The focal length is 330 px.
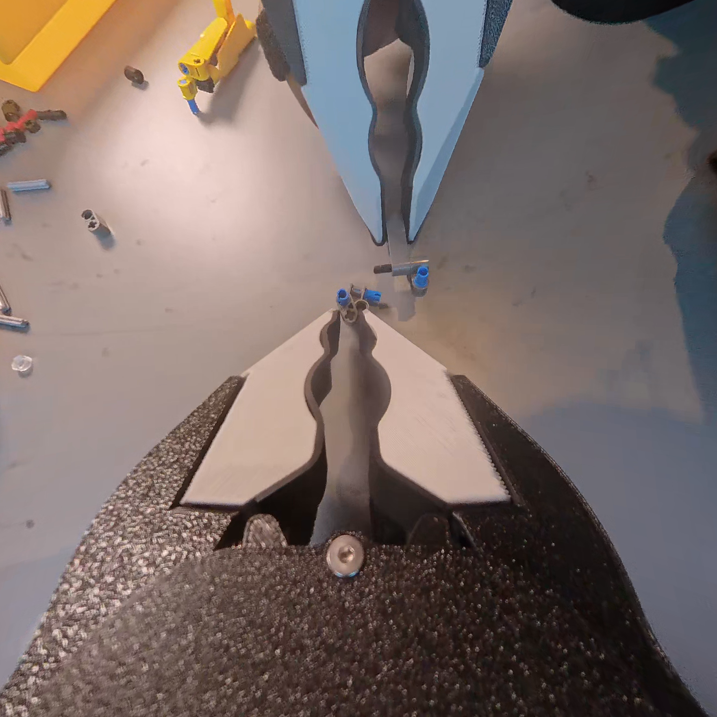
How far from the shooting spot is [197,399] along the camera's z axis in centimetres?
15.9

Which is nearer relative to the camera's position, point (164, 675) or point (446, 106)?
point (164, 675)

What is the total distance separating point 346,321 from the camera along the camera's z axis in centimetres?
16.0

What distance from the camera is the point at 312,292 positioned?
16.9 cm

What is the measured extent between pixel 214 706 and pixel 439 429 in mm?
60

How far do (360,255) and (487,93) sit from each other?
0.423 ft

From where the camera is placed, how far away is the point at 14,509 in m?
0.152

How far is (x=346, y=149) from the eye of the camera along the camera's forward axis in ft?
0.409

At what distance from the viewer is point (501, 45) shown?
19.7 cm

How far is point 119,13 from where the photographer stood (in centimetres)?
22.0

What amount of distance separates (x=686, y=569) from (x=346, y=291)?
18.3 cm

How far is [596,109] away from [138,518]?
0.276 m

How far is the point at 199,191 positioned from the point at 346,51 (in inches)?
4.65

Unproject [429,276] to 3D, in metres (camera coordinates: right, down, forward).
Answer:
(0.036, -0.043, 0.168)

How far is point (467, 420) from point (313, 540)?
0.325 ft

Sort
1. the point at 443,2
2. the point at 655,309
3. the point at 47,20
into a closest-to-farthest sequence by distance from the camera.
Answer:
the point at 443,2
the point at 655,309
the point at 47,20

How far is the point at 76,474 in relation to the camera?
0.505ft

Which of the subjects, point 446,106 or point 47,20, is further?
point 47,20

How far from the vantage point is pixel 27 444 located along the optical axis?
0.158 metres

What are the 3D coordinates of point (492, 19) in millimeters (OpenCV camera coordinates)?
(44, -113, 105)

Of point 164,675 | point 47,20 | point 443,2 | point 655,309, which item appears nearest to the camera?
point 164,675

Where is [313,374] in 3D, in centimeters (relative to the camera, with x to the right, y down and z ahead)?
(-1.3, 0.5, 9.7)

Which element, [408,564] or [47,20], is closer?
[408,564]
